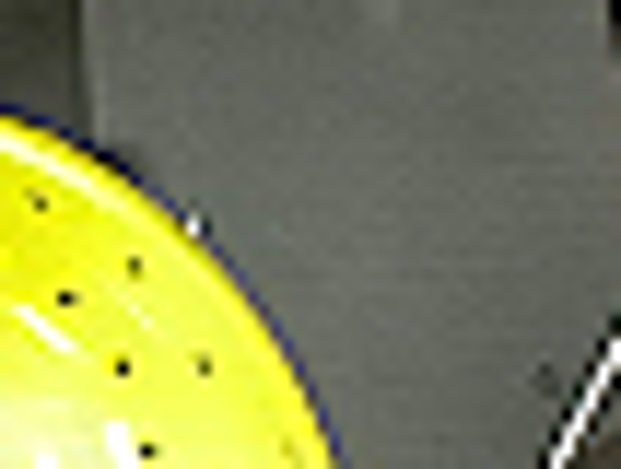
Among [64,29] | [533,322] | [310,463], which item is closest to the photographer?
[310,463]

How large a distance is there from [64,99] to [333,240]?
147mm

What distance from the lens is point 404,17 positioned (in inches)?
16.91

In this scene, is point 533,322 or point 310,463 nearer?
point 310,463

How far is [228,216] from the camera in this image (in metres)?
0.440

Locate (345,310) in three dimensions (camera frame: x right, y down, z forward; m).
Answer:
(0.013, 0.029, 0.429)

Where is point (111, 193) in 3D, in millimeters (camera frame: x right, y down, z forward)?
(-25, -5, 130)

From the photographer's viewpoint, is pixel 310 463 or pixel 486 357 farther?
pixel 486 357

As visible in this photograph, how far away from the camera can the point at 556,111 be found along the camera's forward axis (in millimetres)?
417

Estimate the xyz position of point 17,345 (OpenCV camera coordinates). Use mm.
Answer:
(-40, 15, 144)

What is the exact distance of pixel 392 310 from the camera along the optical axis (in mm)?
425

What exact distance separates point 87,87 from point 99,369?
343 mm

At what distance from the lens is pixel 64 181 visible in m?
0.128

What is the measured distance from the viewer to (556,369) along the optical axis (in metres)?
0.411

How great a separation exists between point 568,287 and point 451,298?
4.2cm

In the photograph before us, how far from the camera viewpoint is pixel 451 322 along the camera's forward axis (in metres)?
0.420

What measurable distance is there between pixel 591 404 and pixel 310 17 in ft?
0.600

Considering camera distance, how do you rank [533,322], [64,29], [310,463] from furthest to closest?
[64,29], [533,322], [310,463]

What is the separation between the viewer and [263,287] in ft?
1.427

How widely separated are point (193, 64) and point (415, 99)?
0.095 m

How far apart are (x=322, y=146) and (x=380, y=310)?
0.069m

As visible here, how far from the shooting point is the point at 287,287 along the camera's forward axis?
43.4 centimetres
